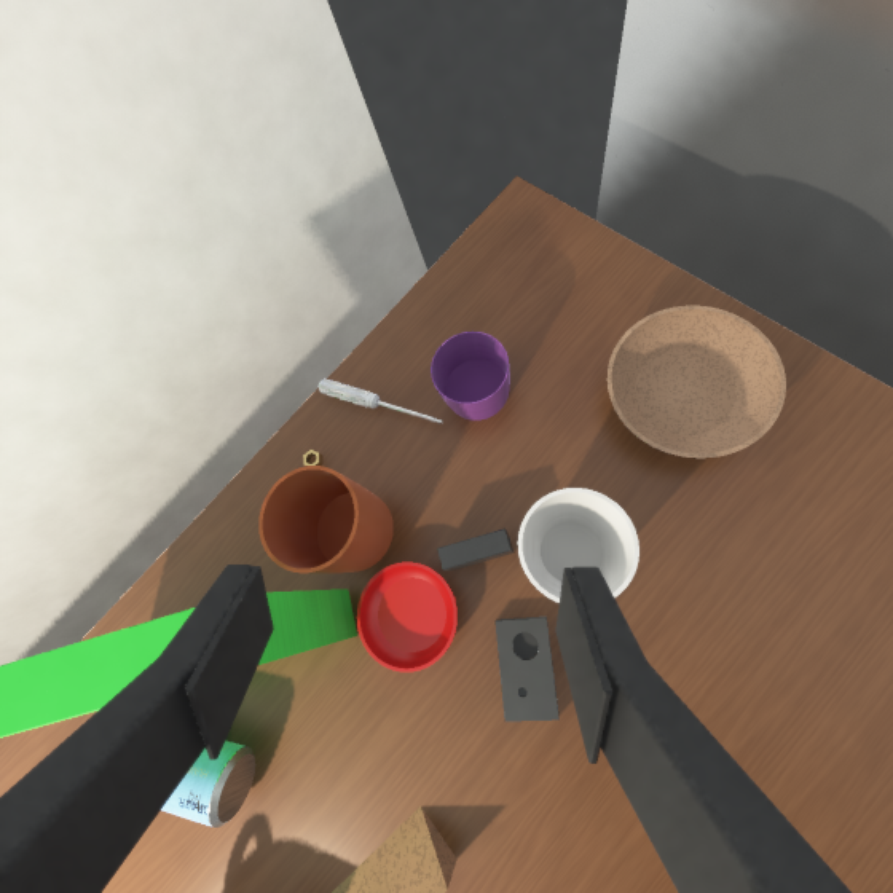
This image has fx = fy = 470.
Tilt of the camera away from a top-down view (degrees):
19 degrees
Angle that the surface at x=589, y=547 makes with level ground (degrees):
0 degrees
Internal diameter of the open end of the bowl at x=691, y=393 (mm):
126 mm
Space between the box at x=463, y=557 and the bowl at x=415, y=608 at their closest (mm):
6 mm
